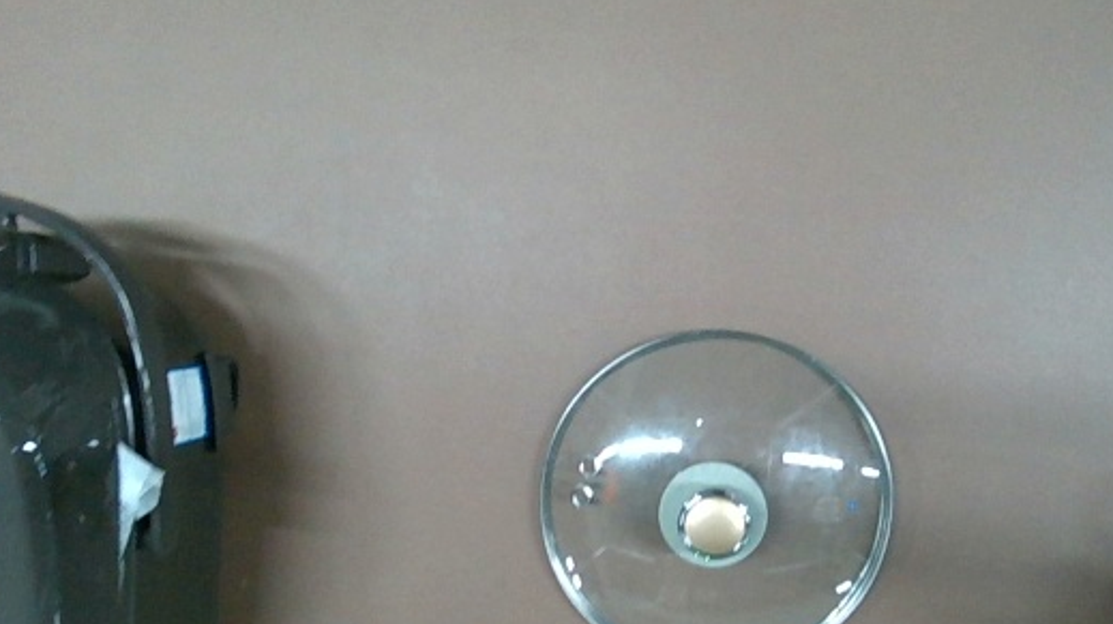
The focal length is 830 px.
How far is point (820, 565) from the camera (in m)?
0.58
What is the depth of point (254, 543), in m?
0.61
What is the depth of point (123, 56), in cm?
57.6
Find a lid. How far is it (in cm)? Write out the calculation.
Location: (721, 498)
Edges: (541, 500), (891, 500)
Size in pixels = 891 − 541 = 350 px
Physical size ≈ 24.1 cm
Distance from the camera = focal length × physical size / size in pixels = 830 × 24.1 / 350 = 57.2 cm
